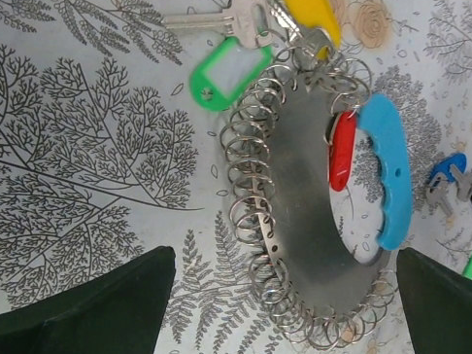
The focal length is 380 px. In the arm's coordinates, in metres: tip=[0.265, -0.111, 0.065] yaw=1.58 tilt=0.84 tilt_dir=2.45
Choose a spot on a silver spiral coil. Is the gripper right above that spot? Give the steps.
Silver spiral coil: pixel (345, 77)
Spot straight below the gripper: (218, 219)
Offset right in the picture ≈ 0.085 m
Offset up in the picture ≈ 0.073 m
Picture right, in the arm's axes = (cos(yaw), sin(yaw)) = (cos(1.58), sin(1.58)) = (-0.009, 1.000)
Picture up, in the arm's axes = (-sin(yaw), cos(yaw)) = (-1.000, -0.009)
Move = offset right × picture right + offset up × picture up = 0.085 × (-0.009, 1.000) + 0.073 × (-1.000, -0.009) = (-0.074, 0.084) m
Target = tip + move = (0.265, -0.111) + (-0.074, 0.084) = (0.191, -0.027) m
Distance to move = √((-0.074)² + 0.084²) = 0.112 m
Lined up (within 0.02 m)? 0.112 ≥ 0.02, so no
